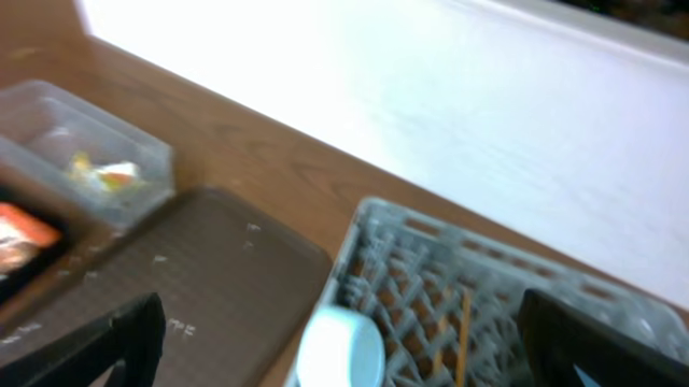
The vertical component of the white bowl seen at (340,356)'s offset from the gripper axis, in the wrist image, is 23.6cm down.
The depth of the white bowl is 36.3cm.
